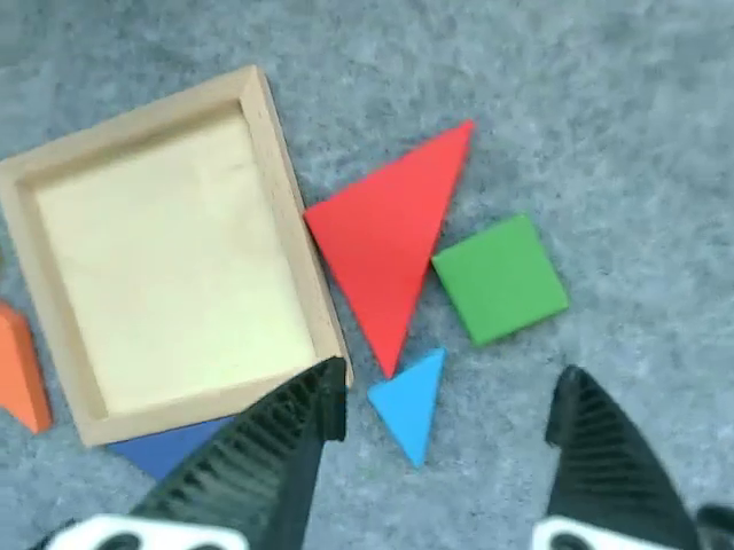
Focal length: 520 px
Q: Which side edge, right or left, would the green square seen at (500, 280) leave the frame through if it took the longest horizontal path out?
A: Left
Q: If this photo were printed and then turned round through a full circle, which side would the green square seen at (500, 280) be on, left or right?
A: Right
